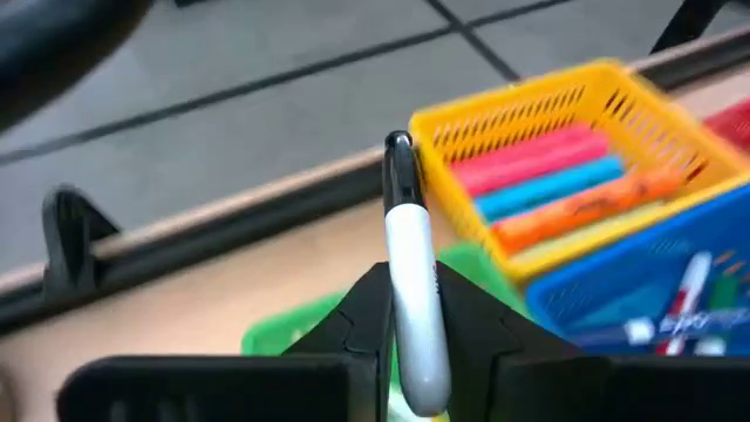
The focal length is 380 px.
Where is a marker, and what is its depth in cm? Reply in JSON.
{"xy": [409, 270], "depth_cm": 9.0}
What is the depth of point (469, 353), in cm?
7.1
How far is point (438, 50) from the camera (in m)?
1.80
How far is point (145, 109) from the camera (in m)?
1.64
